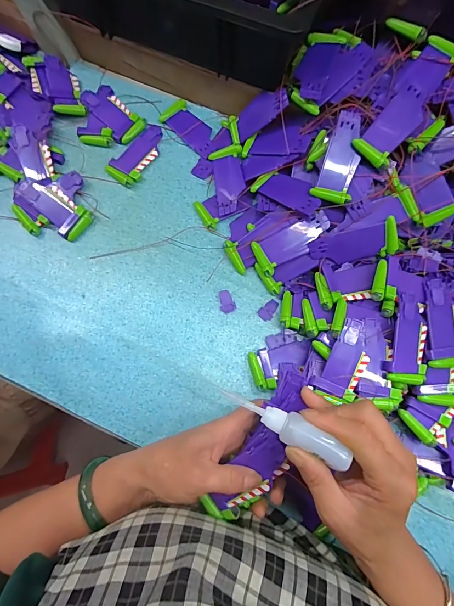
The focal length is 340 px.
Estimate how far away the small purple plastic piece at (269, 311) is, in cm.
39.9
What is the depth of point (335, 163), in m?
0.354
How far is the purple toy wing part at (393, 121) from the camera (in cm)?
34.4
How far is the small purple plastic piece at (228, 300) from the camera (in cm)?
39.9
